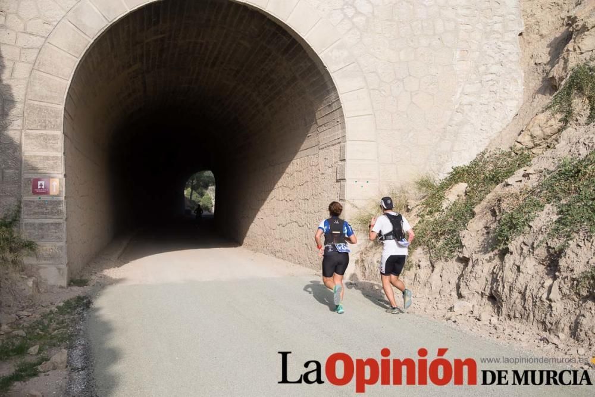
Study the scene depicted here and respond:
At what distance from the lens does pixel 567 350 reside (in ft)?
12.5

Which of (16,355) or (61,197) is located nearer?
(16,355)

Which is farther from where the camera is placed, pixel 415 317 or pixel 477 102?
pixel 477 102

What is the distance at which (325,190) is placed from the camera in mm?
8609

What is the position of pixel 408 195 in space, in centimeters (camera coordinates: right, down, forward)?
(221, -6, 830)

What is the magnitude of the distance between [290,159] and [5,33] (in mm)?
6000

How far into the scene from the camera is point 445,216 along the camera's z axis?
22.6ft

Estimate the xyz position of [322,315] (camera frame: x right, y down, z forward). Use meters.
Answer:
(0.32, 1.50, 5.36)

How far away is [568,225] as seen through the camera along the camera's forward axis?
452 centimetres

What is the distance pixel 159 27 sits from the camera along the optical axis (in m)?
8.27

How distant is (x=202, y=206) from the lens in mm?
50219

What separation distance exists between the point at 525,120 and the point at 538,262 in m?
4.65

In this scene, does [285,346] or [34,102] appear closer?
[285,346]

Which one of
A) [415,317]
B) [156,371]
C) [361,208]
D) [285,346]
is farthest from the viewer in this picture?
[361,208]

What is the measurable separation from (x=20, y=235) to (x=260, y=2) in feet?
18.4

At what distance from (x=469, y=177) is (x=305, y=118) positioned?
3.69 metres

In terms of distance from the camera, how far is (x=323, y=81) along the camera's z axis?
27.4 feet

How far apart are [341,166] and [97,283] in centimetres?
482

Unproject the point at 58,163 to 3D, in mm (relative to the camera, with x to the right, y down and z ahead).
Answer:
(-3632, -525, 6332)

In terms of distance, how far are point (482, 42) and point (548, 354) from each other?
7.11 m

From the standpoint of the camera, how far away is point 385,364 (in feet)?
12.2

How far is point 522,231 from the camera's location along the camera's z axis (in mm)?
4980

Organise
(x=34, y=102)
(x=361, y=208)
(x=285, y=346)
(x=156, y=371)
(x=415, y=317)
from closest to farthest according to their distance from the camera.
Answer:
(x=156, y=371) < (x=285, y=346) < (x=415, y=317) < (x=34, y=102) < (x=361, y=208)
